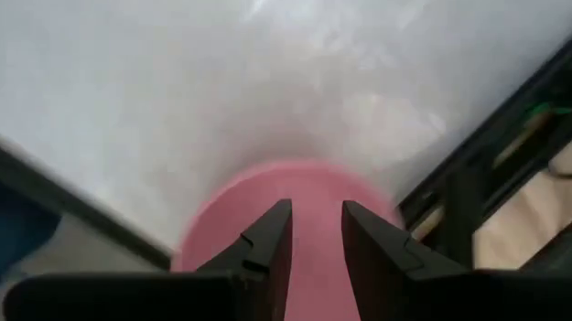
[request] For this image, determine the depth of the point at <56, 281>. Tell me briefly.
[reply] Around 0.035 m.
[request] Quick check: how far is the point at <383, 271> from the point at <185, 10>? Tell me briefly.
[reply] My estimate is 0.217 m.
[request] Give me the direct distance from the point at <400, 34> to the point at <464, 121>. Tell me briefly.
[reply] Approximately 0.110 m.
